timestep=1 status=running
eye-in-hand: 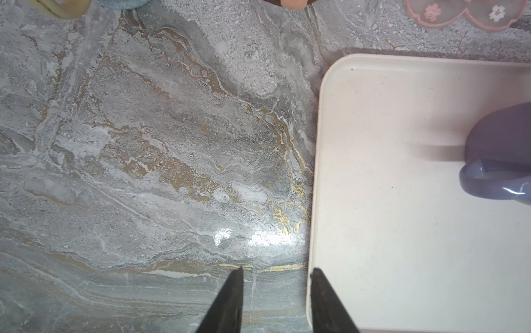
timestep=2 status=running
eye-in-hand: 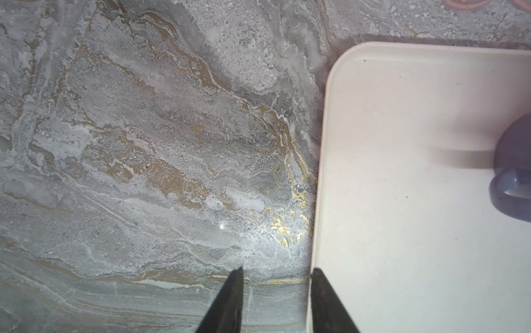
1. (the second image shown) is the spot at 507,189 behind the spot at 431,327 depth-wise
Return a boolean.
False
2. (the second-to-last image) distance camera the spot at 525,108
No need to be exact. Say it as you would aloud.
Seven inches.
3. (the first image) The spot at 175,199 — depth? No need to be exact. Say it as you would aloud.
Nine inches.
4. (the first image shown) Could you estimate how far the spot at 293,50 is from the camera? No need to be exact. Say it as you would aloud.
Eight inches.
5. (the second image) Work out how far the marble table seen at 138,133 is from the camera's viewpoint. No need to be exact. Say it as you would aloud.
Eight inches.
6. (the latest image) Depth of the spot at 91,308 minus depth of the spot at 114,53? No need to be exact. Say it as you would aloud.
Two inches.
